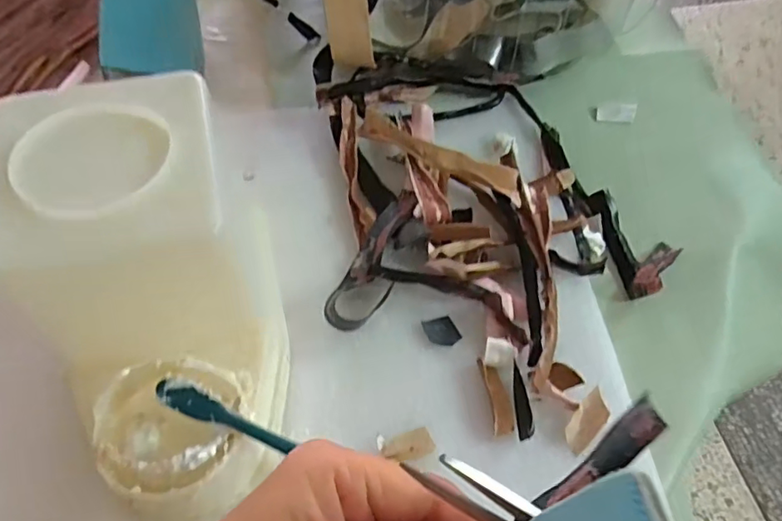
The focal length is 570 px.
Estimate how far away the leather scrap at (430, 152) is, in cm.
39.7
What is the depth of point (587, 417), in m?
0.307
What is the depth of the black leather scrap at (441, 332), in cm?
33.8
